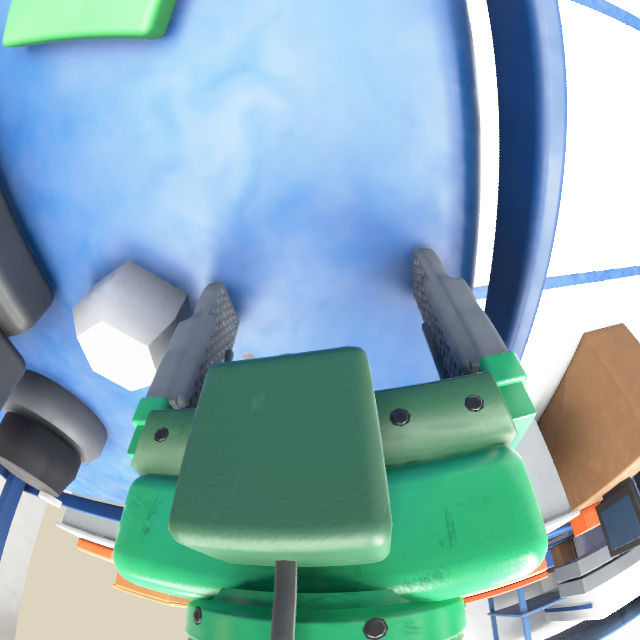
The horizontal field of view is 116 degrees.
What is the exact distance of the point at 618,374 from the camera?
108.7 cm

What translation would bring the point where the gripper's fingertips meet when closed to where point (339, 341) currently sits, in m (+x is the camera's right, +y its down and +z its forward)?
(0.011, 0.028, 0.023)

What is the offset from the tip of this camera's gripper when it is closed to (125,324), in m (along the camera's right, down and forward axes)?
(-0.091, 0.018, -0.028)

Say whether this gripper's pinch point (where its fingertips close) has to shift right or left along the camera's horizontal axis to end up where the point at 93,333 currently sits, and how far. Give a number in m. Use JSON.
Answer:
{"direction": "left", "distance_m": 0.112}

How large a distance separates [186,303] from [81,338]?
0.061 metres

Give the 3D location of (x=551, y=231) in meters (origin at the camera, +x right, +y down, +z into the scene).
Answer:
(0.092, -0.035, 0.099)

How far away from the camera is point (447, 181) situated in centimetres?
12.2

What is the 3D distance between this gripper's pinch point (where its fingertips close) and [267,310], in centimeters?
3.1

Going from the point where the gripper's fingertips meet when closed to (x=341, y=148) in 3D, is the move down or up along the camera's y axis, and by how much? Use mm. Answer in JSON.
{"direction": "up", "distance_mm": 53}

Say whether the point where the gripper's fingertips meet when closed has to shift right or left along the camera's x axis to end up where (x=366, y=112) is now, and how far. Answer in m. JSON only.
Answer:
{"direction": "right", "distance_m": 0.018}

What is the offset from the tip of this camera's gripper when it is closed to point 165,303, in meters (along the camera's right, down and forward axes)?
(-0.076, 0.008, -0.014)

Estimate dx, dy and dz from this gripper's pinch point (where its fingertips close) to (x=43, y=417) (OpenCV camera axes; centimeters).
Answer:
(-24.3, 10.2, 3.6)

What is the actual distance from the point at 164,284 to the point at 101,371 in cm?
6.3

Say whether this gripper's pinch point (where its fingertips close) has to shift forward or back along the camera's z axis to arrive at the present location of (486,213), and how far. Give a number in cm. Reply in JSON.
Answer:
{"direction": "forward", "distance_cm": 83.0}

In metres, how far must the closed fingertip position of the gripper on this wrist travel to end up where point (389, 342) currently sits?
0.056

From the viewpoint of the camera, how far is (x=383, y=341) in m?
0.181

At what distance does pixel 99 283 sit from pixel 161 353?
5.6cm

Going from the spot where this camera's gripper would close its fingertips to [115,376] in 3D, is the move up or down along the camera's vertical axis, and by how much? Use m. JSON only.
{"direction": "down", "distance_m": 0.047}

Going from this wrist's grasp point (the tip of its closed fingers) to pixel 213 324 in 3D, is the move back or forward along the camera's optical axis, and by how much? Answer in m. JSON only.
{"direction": "back", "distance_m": 0.027}

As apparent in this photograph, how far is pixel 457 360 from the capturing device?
0.091 metres
